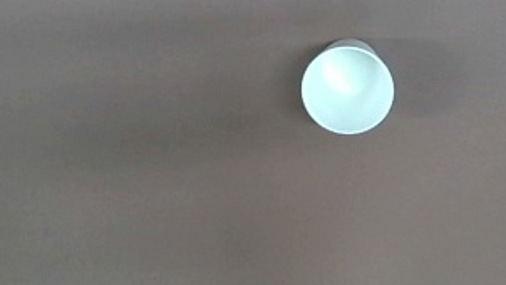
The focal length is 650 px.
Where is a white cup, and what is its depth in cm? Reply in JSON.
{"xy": [347, 86], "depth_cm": 59.4}
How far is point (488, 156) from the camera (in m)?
0.637
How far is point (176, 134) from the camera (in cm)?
64.2
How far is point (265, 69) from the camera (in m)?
0.623
